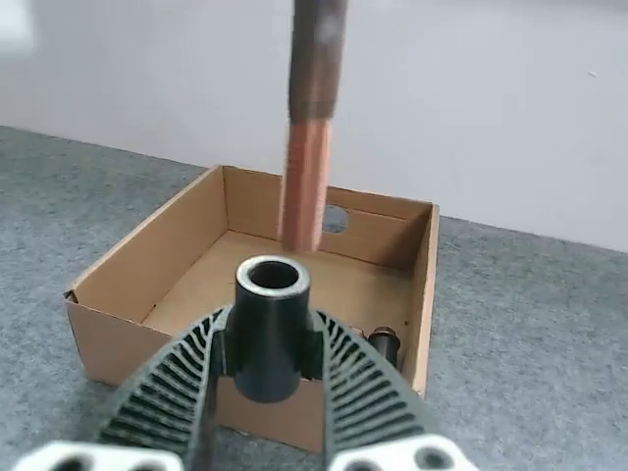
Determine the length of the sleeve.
4.0 centimeters.
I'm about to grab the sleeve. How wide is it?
2.3 centimeters.
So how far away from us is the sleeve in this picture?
11.3 centimeters.
